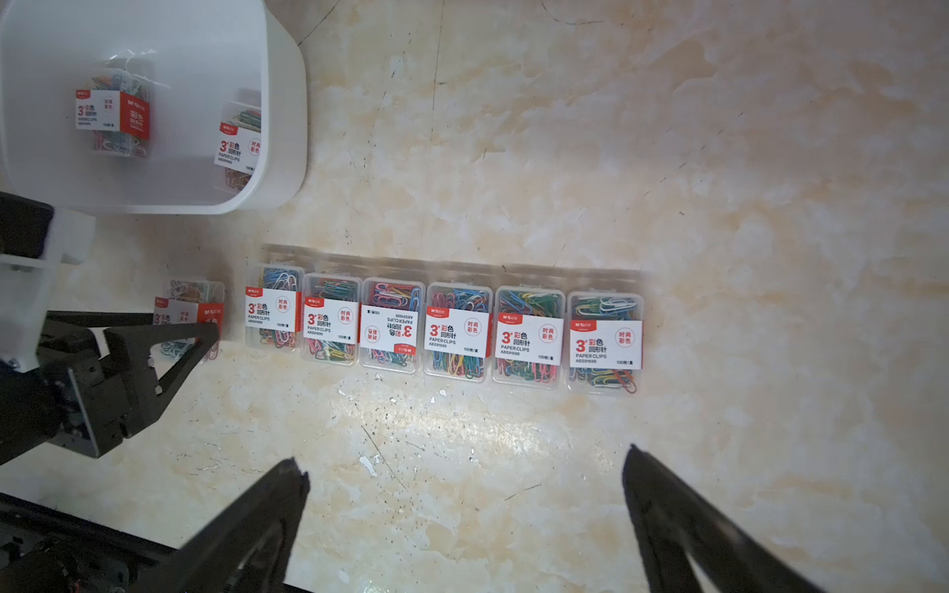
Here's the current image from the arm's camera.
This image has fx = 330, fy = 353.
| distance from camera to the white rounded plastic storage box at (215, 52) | 11.7 inches. |
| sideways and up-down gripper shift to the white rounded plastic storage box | 8.9 inches left and 5.1 inches up. |
